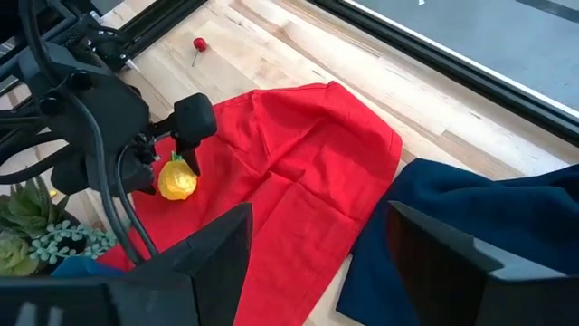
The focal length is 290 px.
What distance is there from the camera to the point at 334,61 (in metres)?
0.465

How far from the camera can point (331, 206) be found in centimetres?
36.3

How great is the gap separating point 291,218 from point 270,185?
52 mm

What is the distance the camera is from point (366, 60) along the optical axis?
0.452 m

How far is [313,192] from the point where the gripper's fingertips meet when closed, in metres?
0.263

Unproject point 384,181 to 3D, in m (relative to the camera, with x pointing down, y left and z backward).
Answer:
(0.022, -0.109, -0.362)

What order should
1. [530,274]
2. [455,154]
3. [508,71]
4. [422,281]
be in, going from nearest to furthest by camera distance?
[530,274] → [422,281] → [455,154] → [508,71]

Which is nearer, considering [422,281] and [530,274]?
[530,274]

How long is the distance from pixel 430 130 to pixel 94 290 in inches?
16.02

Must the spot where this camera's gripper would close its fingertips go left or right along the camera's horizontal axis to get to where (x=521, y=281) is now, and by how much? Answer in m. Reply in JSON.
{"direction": "right", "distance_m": 0.029}

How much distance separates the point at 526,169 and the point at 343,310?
0.266m

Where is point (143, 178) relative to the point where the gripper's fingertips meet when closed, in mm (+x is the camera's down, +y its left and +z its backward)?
(-3, 162, -182)

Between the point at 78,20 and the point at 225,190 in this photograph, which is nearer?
the point at 225,190

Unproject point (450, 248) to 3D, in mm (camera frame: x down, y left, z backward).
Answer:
(20, -37, -69)

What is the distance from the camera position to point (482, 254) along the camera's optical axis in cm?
6.5

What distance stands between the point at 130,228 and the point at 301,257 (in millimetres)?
244

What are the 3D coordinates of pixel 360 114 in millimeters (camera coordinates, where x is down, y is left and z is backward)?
(-63, -85, -382)

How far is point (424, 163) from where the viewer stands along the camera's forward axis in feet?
1.160

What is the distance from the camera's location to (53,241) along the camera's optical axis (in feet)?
1.169

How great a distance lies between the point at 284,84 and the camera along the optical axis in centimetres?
46.6

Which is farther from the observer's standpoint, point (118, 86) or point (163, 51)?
point (163, 51)

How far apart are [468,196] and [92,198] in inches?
20.21

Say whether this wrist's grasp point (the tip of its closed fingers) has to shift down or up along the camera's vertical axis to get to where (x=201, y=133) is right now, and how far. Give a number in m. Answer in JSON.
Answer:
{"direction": "up", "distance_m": 0.052}

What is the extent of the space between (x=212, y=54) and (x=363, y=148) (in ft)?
1.082

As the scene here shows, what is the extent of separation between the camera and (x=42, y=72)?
0.189m

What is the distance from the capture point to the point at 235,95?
0.476 meters

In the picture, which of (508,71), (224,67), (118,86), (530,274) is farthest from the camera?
(508,71)
